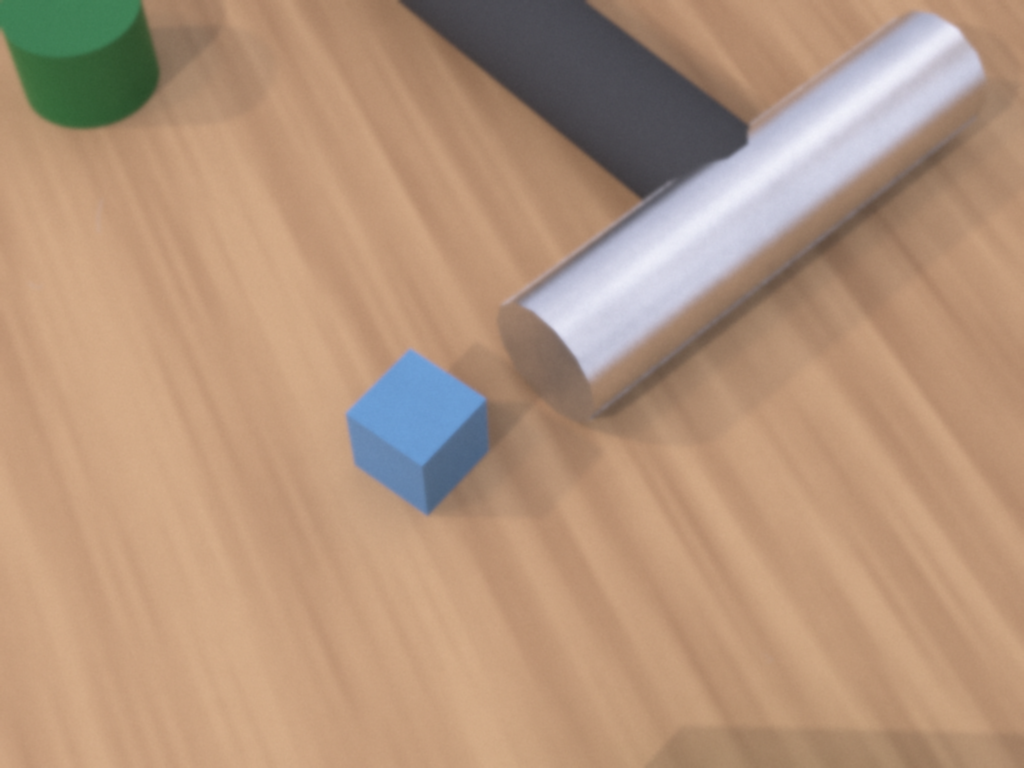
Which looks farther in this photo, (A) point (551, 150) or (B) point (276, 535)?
(A) point (551, 150)

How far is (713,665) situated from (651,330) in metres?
0.06

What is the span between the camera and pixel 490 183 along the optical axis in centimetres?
35.8

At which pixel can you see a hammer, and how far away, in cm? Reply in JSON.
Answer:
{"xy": [695, 176], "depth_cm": 32.6}

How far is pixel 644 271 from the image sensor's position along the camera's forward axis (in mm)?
312

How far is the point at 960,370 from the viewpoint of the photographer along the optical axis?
0.33m

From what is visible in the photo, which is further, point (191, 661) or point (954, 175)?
point (954, 175)

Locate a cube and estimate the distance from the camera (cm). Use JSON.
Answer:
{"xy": [418, 431], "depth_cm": 30.3}

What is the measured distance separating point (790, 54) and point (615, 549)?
13.0cm

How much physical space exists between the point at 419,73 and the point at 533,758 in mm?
160

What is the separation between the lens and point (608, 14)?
38.5cm

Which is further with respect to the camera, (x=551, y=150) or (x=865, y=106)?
(x=551, y=150)

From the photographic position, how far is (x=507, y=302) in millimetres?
315

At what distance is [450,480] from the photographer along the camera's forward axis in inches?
12.35

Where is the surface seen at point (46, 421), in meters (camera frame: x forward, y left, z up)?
(0.327, 0.089, -0.007)

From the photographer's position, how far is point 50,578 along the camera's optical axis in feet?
1.01

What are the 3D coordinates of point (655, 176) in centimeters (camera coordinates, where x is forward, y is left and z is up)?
(33.5, -2.8, 4.1)

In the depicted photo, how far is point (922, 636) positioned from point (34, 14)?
0.713 feet

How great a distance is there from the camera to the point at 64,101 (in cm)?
36.1
